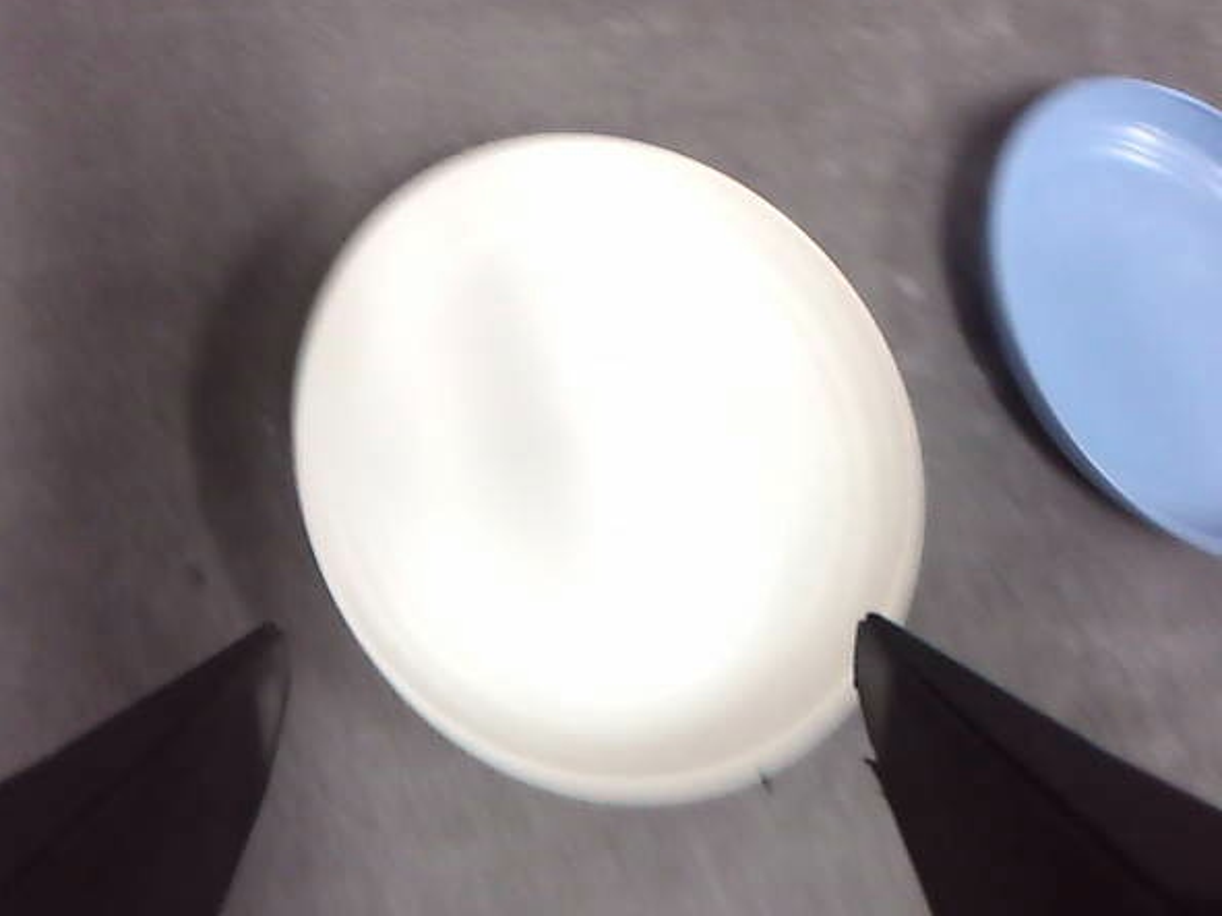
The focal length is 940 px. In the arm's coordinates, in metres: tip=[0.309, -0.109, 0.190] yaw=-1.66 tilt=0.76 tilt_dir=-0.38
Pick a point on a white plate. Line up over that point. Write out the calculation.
White plate: pixel (608, 441)
Where the gripper would land: (442, 717)
Gap right in the picture ~ 0.053 m
Gap up in the picture ~ 0.089 m
Picture right, in the arm's axes = (cos(yaw), sin(yaw)) = (cos(-1.66), sin(-1.66)) = (-0.089, -0.996)
Picture up, in the arm's axes = (-sin(yaw), cos(yaw)) = (0.996, -0.089)
Move = gap right * picture right + gap up * picture up = 0.053 * (-0.089, -0.996) + 0.089 * (0.996, -0.089) = (0.084, -0.061) m
Target = tip + move = (0.309, -0.109) + (0.084, -0.061) = (0.393, -0.170) m
Distance to move = sqrt(0.084**2 + (-0.061)**2) = 0.104 m
Already lined up (within 0.02 m)? 0.104 >= 0.02, so no
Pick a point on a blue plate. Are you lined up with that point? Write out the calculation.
Blue plate: pixel (1105, 211)
Where the gripper would land: (442, 717)
Gap right in the picture ~ 0.275 m
Gap up in the picture ~ 0.210 m
Picture right, in the arm's axes = (cos(yaw), sin(yaw)) = (cos(-1.66), sin(-1.66)) = (-0.089, -0.996)
Picture up, in the arm's axes = (-sin(yaw), cos(yaw)) = (0.996, -0.089)
Move = gap right * picture right + gap up * picture up = 0.275 * (-0.089, -0.996) + 0.210 * (0.996, -0.089) = (0.185, -0.293) m
Target = tip + move = (0.309, -0.109) + (0.185, -0.293) = (0.494, -0.402) m
Distance to move = sqrt(0.185**2 + (-0.293)**2) = 0.347 m
Lined up (within 0.02 m)? 0.347 >= 0.02, so no
